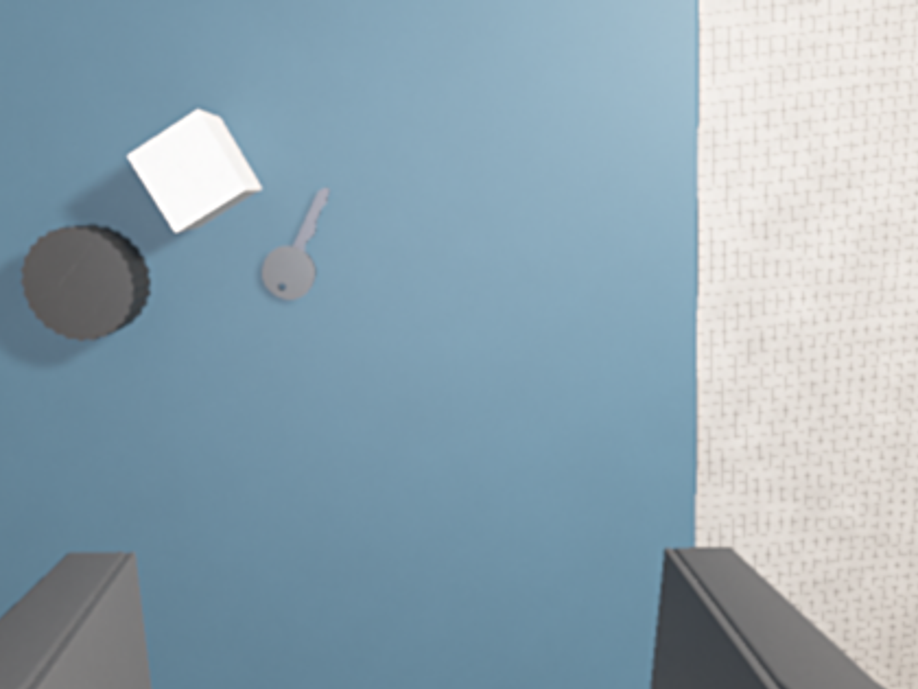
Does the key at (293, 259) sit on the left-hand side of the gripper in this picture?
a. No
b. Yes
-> b
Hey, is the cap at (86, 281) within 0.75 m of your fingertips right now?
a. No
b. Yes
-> b
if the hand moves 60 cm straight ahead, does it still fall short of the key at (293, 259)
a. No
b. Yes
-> a
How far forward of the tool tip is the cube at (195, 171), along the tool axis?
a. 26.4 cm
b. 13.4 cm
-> a
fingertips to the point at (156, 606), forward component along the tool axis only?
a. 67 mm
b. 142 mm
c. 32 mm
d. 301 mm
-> d
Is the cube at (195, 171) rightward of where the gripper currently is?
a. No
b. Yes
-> a
